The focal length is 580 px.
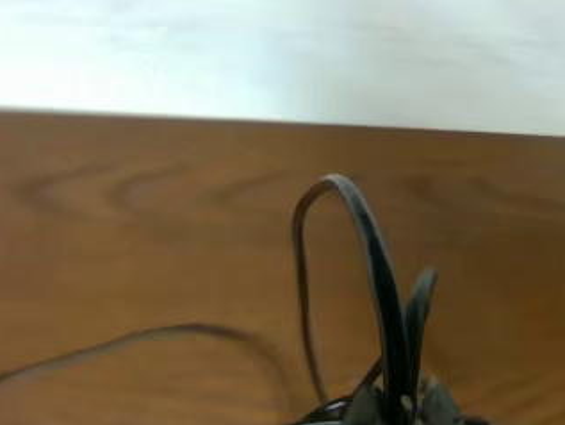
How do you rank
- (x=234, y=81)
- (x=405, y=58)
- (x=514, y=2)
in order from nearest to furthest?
(x=514, y=2) → (x=405, y=58) → (x=234, y=81)

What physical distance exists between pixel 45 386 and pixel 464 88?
1.698 feet

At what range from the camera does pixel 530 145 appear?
687mm

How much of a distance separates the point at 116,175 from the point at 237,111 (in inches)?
5.97

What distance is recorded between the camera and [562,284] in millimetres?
597

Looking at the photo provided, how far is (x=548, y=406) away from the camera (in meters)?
0.537

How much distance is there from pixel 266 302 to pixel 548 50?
39.1cm

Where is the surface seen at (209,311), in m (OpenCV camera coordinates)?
(-0.071, 0.100, 0.604)

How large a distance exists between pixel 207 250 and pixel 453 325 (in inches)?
10.68

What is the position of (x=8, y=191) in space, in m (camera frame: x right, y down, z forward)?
(-0.287, -0.021, 0.680)

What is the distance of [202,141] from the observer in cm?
70.5

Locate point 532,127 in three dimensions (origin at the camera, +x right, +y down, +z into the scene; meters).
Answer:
(0.306, -0.105, 0.675)

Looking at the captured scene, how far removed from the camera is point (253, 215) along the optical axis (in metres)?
0.655

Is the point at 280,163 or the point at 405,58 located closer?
the point at 405,58

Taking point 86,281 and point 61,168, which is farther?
point 61,168

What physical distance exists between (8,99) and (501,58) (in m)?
0.544

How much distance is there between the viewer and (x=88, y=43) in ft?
2.033

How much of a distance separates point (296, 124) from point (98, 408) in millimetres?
371

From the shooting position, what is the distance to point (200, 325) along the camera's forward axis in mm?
597

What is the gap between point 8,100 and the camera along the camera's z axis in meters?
0.713

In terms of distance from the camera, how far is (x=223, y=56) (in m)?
0.619

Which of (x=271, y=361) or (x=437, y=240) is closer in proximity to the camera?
(x=271, y=361)

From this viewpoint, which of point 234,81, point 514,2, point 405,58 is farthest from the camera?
point 234,81
